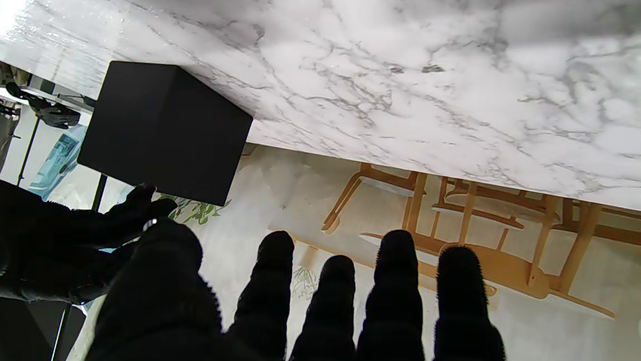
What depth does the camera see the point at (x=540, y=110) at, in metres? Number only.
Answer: 0.206
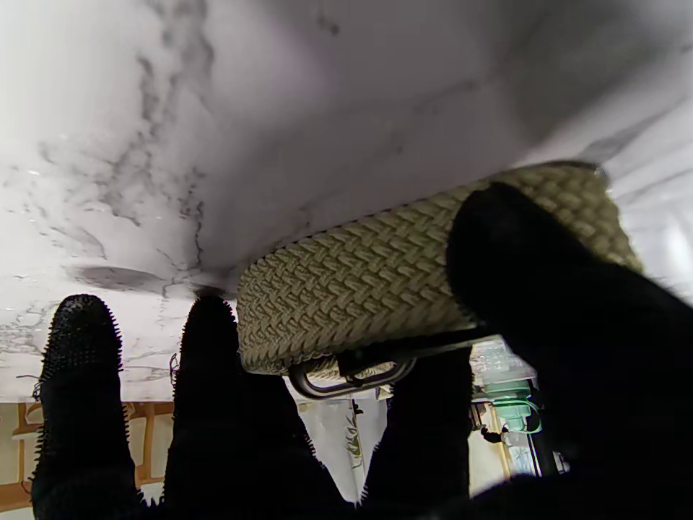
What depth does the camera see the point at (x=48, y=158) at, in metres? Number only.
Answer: 0.068
